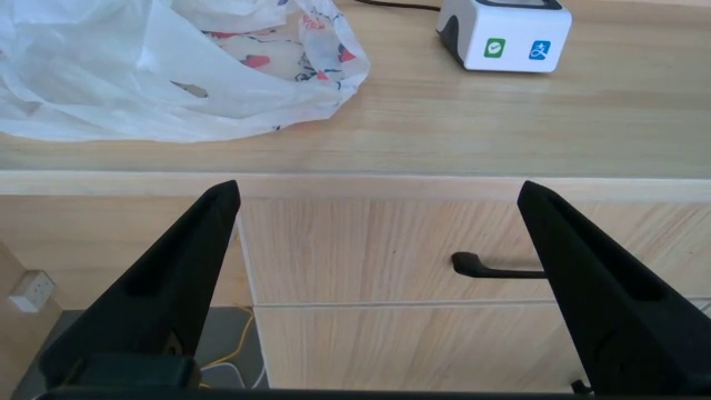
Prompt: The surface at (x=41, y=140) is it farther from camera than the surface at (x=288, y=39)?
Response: No

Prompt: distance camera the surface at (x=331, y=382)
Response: 43.6 cm

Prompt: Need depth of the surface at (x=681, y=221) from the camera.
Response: 27.1 cm

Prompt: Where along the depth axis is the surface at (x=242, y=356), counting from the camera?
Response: 101.9 cm

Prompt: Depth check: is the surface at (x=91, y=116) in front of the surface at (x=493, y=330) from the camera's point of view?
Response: Yes

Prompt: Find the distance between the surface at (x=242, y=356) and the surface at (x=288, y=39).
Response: 91.9 cm

